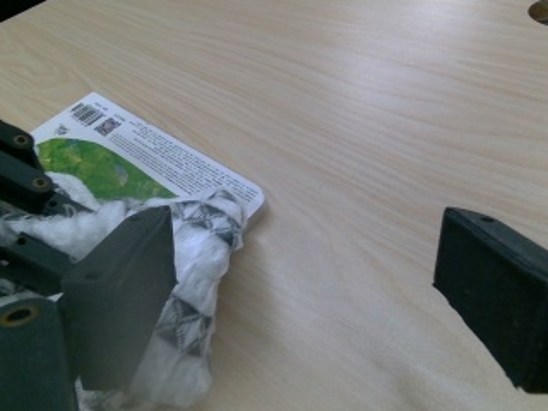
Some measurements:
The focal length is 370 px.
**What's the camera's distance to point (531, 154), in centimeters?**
around 19.3cm

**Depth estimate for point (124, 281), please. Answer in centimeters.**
around 6.6cm

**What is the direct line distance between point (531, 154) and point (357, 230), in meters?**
around 0.102m

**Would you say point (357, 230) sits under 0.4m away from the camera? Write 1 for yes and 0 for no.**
1

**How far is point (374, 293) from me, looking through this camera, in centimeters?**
around 16.0cm

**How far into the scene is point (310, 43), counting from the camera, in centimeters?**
around 30.0cm

